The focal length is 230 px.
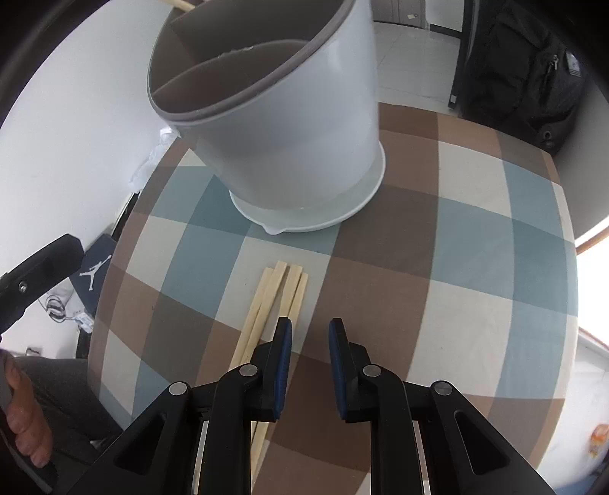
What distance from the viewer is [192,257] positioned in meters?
0.15

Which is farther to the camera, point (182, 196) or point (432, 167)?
point (182, 196)

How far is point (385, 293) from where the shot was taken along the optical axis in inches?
4.54

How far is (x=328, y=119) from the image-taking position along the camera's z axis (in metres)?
0.07

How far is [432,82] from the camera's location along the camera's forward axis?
0.69 meters

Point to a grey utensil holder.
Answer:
(305,133)

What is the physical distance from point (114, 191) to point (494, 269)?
1.03 m

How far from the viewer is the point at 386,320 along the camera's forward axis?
11.1 cm

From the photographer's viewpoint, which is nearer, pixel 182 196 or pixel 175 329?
pixel 175 329

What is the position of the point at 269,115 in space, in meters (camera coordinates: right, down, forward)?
(-0.013, -0.047, 0.063)

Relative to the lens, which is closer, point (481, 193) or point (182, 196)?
point (481, 193)

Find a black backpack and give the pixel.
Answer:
(525, 76)

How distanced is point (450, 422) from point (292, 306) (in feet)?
0.31

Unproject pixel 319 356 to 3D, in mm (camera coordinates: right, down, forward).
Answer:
(5, 47, 114)

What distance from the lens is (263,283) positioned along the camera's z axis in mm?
131

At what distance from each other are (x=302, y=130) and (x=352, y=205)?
0.06 m

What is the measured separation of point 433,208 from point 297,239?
84 millimetres

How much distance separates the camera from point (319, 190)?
103 millimetres

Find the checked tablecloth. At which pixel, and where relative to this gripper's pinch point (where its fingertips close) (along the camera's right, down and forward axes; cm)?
(457, 267), offset (8.0, -3.5, -1.9)

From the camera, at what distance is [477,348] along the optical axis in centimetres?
9.3
